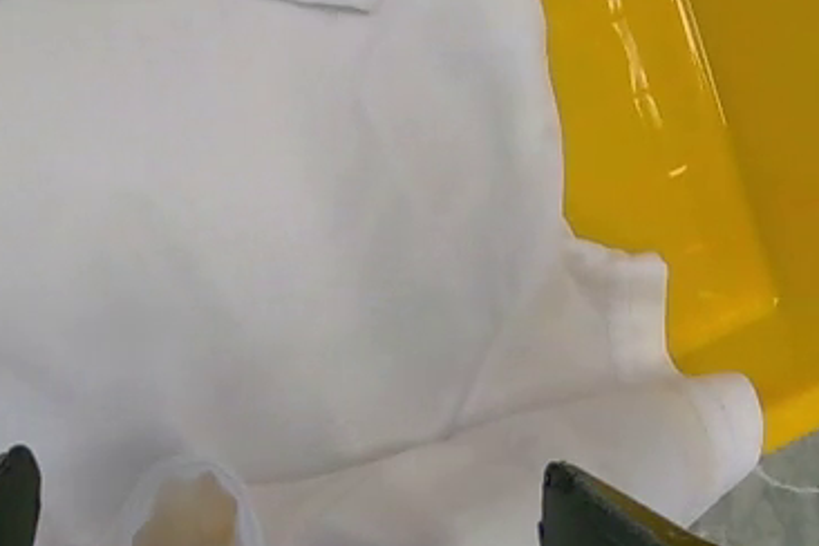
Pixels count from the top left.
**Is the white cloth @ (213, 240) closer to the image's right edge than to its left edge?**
no

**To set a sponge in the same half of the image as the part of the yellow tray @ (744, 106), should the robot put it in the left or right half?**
right

